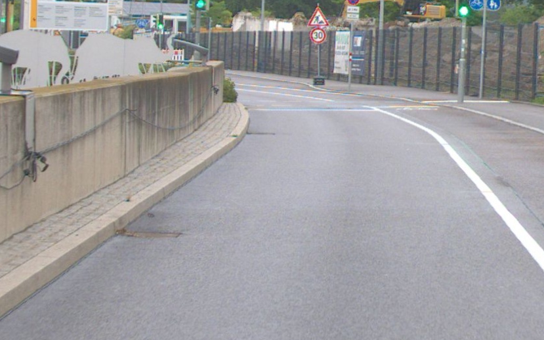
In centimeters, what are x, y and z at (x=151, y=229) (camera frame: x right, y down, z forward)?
(-97, 47, 1817)

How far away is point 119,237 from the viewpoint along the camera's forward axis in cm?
1707

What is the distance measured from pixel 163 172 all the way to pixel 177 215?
13.8 ft

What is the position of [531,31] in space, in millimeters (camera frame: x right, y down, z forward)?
(7182, -3813, 61998)

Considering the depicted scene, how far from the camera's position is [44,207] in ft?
54.8

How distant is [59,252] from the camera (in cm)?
1490

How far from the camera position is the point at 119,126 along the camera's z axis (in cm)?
2105

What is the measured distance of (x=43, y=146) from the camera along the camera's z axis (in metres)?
16.6

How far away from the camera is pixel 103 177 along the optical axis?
65.2 ft

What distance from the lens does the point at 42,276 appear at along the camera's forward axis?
44.1ft

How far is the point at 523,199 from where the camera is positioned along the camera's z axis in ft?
71.2

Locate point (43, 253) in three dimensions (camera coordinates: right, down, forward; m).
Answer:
(-1.48, 0.53, 14.70)

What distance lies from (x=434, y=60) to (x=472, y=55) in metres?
6.59

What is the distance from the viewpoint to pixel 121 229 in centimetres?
1722
